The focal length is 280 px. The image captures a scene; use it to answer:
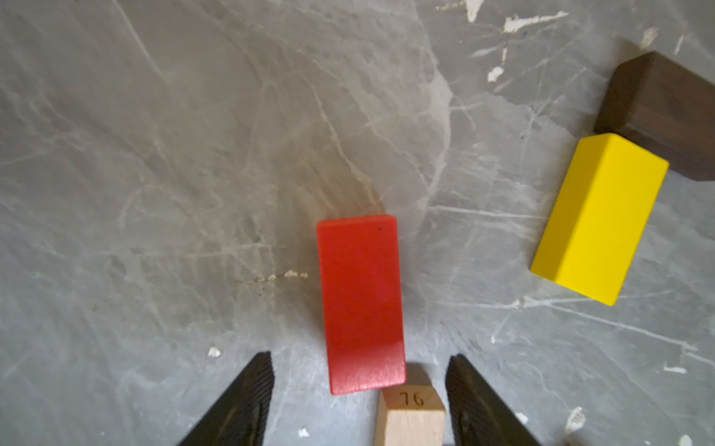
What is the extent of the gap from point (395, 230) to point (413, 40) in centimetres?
7.2

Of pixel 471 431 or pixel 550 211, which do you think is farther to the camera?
pixel 550 211

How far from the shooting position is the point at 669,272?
0.139 metres

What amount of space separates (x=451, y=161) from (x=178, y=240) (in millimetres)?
113

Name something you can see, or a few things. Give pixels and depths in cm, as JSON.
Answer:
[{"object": "flat red wooden brick", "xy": [360, 301], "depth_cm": 10.5}, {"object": "tan wooden brick", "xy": [410, 429], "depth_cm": 11.5}]

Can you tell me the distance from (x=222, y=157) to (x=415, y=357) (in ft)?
0.368

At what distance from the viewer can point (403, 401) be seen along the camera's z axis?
11.9 cm

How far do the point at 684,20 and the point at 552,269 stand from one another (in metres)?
0.125

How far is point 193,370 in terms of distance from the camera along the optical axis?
0.116 meters

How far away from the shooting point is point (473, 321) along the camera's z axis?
5.08 inches

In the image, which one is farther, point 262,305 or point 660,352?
point 660,352

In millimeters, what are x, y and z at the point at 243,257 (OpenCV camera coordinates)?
(-45, 12, 113)

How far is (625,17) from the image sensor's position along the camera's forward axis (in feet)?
0.400

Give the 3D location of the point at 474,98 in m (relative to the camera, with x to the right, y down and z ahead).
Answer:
(0.049, -0.049, 0.117)

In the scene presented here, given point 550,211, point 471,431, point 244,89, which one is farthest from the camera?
point 550,211

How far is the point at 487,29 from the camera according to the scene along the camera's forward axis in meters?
0.115

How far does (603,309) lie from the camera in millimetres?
136

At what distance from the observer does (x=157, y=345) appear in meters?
0.113
